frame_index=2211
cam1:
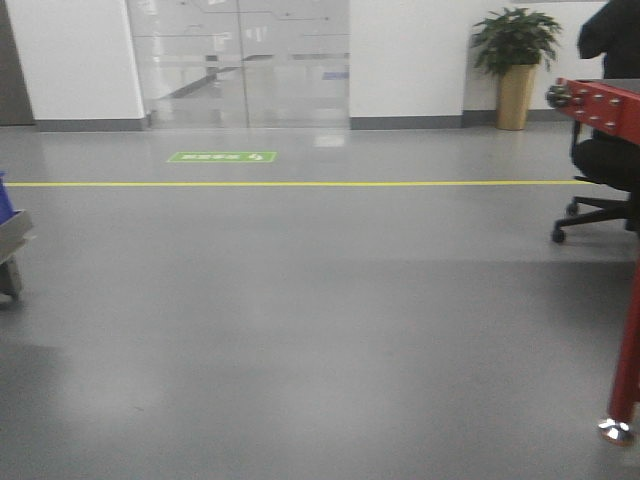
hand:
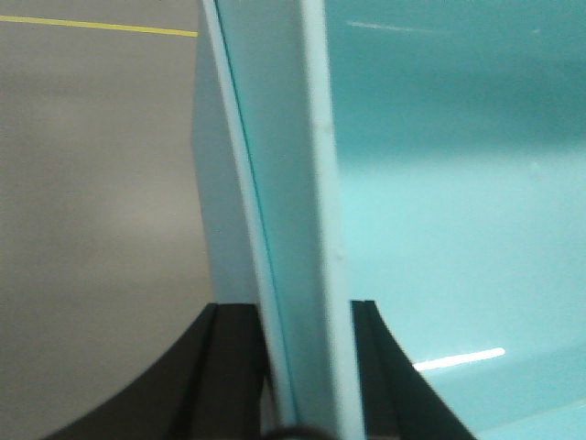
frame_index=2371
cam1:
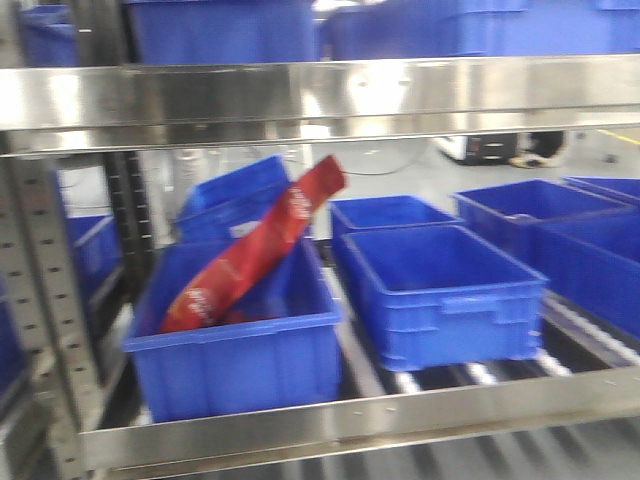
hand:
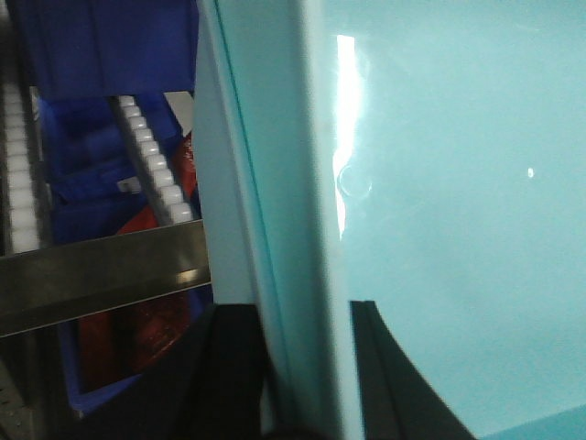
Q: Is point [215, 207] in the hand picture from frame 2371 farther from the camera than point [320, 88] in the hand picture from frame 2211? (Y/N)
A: Y.
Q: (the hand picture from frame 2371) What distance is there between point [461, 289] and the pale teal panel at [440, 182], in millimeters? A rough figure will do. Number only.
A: 48
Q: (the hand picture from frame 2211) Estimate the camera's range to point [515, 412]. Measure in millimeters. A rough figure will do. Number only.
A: 227
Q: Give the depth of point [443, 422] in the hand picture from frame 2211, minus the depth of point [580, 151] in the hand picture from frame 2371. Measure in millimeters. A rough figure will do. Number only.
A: -172
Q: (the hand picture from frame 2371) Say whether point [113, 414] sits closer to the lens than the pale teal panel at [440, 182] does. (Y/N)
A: Y.
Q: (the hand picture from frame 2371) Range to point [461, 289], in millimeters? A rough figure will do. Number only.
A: 202
